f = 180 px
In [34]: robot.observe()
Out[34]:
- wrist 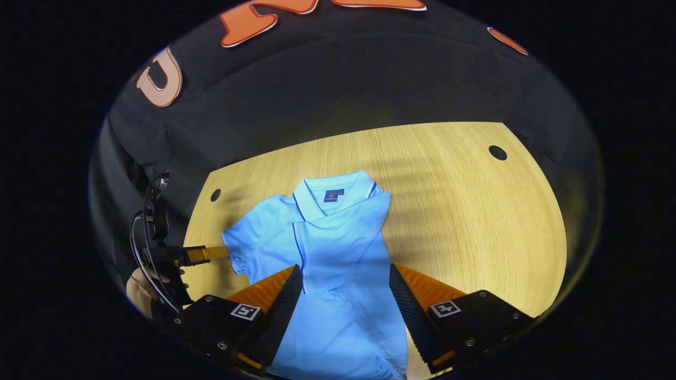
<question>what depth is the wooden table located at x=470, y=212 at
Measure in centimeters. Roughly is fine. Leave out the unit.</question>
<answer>24</answer>
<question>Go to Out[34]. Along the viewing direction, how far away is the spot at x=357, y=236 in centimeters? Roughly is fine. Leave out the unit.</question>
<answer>27</answer>
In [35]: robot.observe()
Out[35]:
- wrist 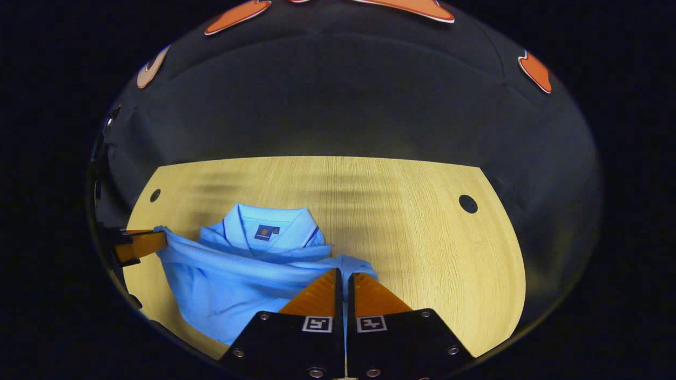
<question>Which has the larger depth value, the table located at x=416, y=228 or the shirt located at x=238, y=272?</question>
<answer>table</answer>
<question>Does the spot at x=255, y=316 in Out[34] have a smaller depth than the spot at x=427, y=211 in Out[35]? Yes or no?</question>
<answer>Yes.</answer>
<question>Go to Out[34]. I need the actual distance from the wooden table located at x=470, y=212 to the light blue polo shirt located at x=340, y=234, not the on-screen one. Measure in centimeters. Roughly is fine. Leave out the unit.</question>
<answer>24</answer>
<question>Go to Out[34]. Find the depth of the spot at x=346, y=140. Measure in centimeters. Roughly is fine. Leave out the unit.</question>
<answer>45</answer>
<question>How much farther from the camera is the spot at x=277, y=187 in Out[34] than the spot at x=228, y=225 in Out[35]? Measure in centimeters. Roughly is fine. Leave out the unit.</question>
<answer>16</answer>
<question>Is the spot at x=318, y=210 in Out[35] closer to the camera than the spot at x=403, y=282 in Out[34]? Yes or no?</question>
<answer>No.</answer>
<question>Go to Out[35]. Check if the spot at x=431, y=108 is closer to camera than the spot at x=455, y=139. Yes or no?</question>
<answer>Yes.</answer>
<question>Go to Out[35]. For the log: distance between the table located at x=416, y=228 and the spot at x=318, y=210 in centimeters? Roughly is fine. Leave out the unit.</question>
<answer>17</answer>
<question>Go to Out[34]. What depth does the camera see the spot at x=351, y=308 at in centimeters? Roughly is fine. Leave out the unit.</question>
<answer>20</answer>
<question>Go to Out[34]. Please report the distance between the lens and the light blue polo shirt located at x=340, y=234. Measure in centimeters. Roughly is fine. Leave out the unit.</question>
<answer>29</answer>
